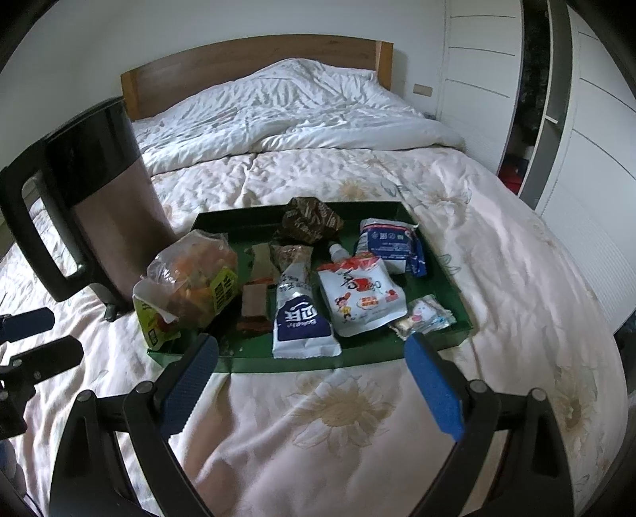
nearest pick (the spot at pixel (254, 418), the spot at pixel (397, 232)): the spot at pixel (254, 418)
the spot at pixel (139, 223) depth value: 21.8 cm
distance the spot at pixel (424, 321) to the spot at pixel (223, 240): 20.6 cm
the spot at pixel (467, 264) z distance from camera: 26.4 cm
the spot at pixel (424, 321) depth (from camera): 20.9 cm
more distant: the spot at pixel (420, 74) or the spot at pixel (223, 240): the spot at pixel (420, 74)
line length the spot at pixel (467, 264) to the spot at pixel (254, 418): 29.0 cm
